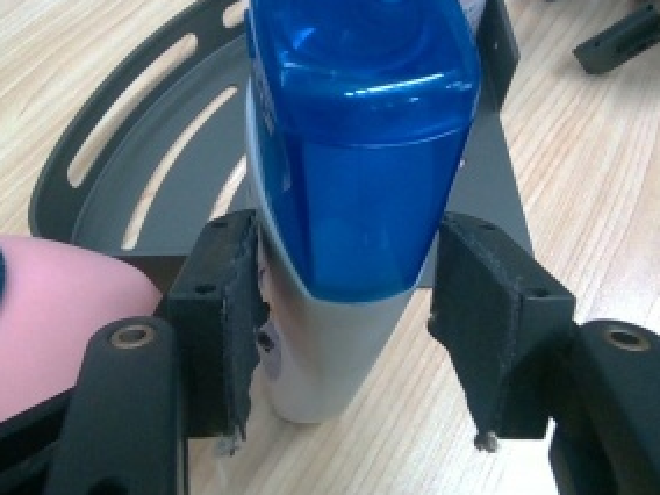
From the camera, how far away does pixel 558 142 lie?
0.877ft

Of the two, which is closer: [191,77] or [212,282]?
[212,282]

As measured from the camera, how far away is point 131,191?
0.255 meters

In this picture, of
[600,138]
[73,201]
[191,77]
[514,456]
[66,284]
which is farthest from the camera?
[191,77]

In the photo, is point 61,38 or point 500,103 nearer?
point 500,103

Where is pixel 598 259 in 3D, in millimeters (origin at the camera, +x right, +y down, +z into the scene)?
(121, 5, 234)

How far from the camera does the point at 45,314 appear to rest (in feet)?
0.395

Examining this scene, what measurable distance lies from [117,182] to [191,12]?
0.102 meters

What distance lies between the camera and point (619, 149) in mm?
264

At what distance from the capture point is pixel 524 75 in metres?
0.291

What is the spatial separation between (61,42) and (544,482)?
0.362m

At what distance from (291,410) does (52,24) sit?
12.22 inches

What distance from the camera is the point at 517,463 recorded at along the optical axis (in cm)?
19.4

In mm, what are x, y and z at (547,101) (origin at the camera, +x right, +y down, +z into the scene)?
(119, -81, 281)

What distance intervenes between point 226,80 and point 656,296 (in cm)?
24.3

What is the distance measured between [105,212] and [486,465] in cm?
20.7

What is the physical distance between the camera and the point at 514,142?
0.268 metres

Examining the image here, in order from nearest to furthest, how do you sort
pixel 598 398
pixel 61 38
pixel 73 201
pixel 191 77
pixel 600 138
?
pixel 598 398 < pixel 73 201 < pixel 600 138 < pixel 191 77 < pixel 61 38

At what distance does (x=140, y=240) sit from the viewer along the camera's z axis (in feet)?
0.794

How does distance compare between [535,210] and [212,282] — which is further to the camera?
[535,210]

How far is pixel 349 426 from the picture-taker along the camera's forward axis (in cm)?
20.2

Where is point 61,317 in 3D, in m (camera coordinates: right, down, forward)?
(-0.068, 0.018, 0.124)

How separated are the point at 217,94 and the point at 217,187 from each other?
2.57 inches
